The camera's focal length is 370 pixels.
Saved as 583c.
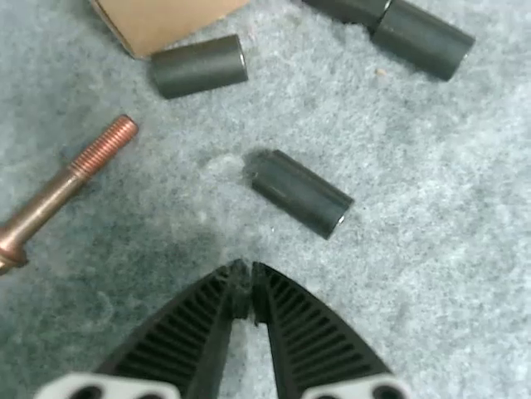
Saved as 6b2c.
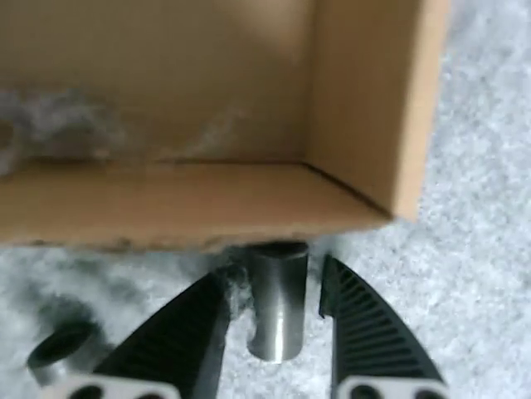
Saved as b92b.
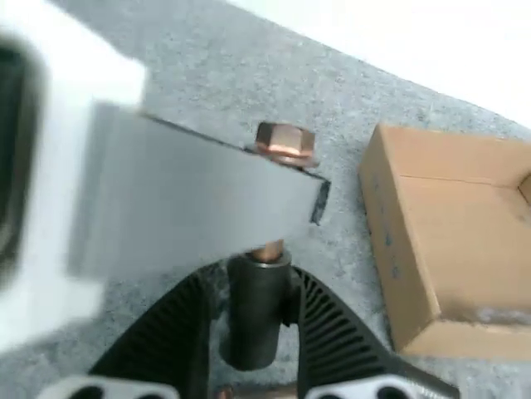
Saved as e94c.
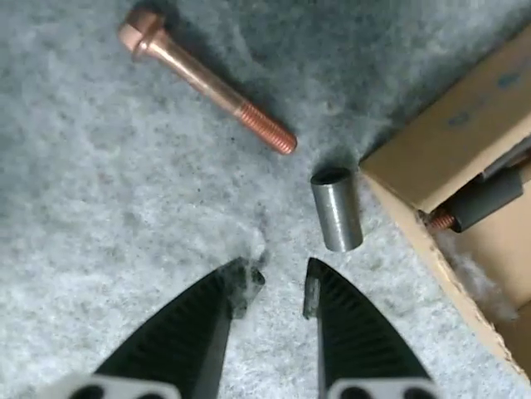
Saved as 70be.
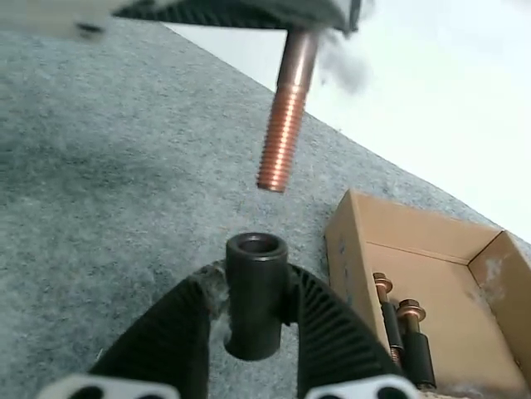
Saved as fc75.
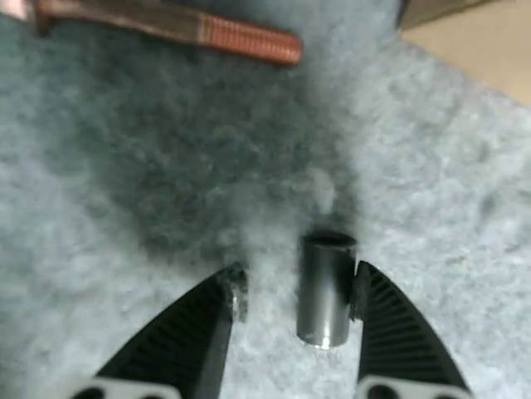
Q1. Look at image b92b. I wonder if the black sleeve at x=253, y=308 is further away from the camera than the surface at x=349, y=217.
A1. No

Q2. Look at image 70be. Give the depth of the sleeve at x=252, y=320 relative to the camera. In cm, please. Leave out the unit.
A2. 11.2

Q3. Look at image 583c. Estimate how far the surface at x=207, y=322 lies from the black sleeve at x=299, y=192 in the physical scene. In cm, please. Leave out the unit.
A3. 5.4

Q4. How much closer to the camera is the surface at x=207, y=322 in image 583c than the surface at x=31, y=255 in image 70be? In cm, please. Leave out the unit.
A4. 12.8

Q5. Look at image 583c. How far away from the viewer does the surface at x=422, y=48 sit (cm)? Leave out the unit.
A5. 14.1

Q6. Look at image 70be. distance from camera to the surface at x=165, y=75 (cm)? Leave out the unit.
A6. 46.7

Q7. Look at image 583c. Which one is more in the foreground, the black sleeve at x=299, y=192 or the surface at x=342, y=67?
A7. black sleeve at x=299, y=192

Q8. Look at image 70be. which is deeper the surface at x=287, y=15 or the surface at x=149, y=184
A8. surface at x=149, y=184

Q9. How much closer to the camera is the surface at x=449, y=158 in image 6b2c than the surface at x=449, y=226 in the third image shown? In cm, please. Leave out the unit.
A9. 16.7

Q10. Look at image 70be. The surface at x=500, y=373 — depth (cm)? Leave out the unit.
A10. 26.9

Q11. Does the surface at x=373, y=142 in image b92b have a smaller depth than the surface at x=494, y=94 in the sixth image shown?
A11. No

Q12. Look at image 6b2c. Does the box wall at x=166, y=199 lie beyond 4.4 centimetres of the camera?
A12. Yes

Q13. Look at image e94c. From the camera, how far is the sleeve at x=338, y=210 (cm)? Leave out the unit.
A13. 16.1

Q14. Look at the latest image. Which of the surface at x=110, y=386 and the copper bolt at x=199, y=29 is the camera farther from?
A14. copper bolt at x=199, y=29

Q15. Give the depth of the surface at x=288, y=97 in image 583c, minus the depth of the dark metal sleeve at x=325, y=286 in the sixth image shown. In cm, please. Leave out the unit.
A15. 3.5

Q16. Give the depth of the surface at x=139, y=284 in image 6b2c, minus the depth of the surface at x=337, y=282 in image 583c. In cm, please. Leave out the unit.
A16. -2.6

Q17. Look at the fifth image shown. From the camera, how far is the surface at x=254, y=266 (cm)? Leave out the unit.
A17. 10.5

